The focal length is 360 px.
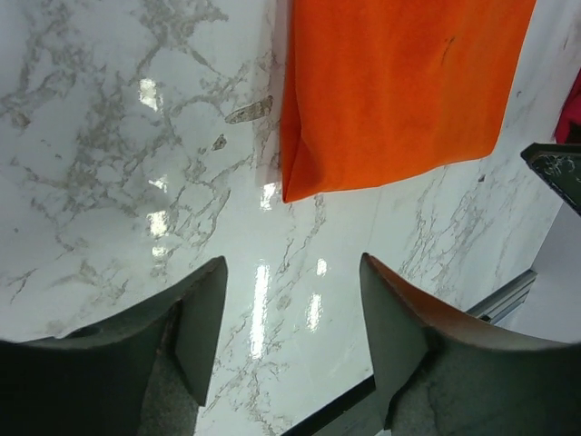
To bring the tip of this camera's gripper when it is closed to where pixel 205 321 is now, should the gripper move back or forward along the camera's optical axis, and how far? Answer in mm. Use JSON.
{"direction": "back", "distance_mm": 37}

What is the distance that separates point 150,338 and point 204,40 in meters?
0.119

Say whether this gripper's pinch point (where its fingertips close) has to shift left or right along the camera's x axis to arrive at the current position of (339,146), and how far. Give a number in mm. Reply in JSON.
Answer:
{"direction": "right", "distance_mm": 23}

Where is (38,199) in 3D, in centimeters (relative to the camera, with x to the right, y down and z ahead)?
(-9.5, -0.7, 13.0)

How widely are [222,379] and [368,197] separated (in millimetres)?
161

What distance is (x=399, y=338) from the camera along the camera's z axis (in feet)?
0.301

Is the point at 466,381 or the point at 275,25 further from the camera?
the point at 275,25

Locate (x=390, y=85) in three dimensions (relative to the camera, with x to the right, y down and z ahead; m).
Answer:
(0.047, -0.066, 0.176)

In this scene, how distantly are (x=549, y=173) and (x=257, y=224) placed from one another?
217 mm

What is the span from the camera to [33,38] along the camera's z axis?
4.35 inches

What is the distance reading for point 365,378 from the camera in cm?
39.9

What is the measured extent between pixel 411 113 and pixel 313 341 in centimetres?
19.3

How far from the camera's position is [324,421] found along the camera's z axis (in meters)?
0.382

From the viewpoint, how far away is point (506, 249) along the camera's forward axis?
51.7 centimetres

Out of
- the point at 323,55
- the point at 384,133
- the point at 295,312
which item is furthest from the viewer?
the point at 295,312

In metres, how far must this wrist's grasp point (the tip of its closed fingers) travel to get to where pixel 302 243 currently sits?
0.083

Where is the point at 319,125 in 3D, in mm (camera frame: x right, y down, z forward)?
(11, -43, 162)

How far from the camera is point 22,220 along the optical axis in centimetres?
12.9

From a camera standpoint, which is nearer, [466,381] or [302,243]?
[466,381]

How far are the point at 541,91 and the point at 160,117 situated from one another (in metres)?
0.383

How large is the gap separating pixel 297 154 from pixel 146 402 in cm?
13.1

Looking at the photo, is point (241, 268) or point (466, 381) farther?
point (241, 268)

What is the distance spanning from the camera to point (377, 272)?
120mm

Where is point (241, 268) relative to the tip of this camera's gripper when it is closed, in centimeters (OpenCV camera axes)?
(-3.0, 1.0, 5.9)

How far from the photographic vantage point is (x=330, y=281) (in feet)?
0.887

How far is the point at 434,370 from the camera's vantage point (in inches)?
2.72

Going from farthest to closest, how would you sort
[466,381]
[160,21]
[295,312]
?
[295,312] → [160,21] → [466,381]
